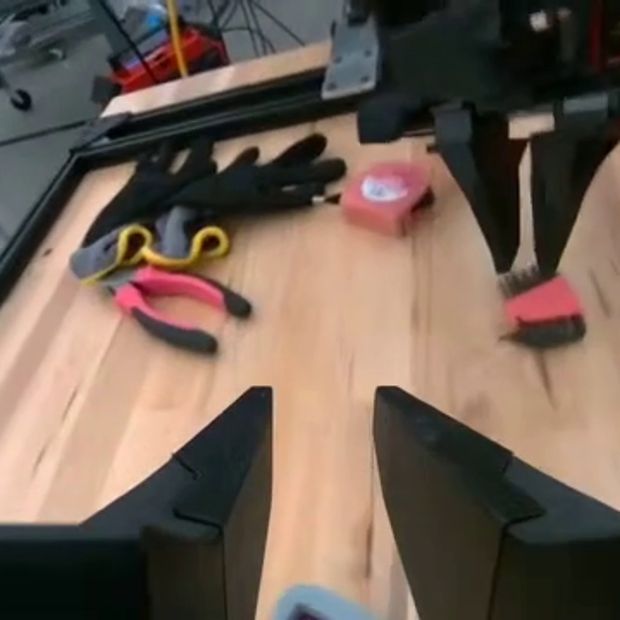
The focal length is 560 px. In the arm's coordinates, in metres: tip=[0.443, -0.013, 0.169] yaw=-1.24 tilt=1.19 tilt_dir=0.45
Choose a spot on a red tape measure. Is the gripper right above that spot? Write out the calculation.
Red tape measure: at (384, 192)
Going straight down, the gripper lands: below the picture
Offset right in the picture ≈ 0.026 m
Offset up in the picture ≈ 0.290 m
Picture right, in the arm's axes = (cos(yaw), sin(yaw)) = (cos(-1.24), sin(-1.24)) = (0.325, -0.946)
Picture up, in the arm's axes = (-sin(yaw), cos(yaw)) = (0.946, 0.325)
Move = offset right × picture right + offset up × picture up = 0.026 × (0.325, -0.946) + 0.290 × (0.946, 0.325) = (0.283, 0.070) m
Target = tip + move = (0.443, -0.013) + (0.283, 0.070) = (0.726, 0.057) m
Length of the move = √(0.283² + 0.070²) = 0.292 m
Lined up (within 0.02 m)? 0.292 ≥ 0.02, so no
